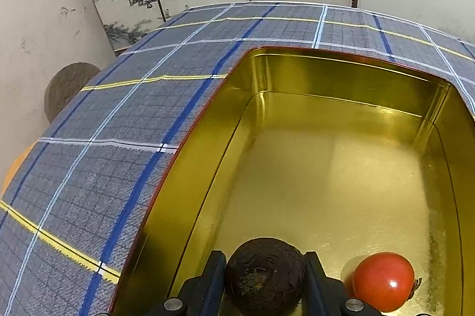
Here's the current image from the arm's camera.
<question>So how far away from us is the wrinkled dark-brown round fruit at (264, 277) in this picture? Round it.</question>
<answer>Approx. 4 inches</answer>
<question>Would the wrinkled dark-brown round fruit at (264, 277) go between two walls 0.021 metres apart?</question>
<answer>No</answer>
